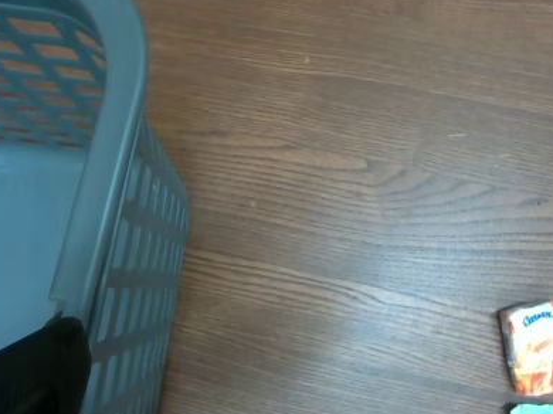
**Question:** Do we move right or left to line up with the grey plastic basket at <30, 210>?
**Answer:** left

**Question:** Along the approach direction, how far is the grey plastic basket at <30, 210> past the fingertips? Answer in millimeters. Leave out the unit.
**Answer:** 300

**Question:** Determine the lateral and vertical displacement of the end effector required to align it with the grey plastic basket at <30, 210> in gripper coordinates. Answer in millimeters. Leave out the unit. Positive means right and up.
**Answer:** (-274, -139)

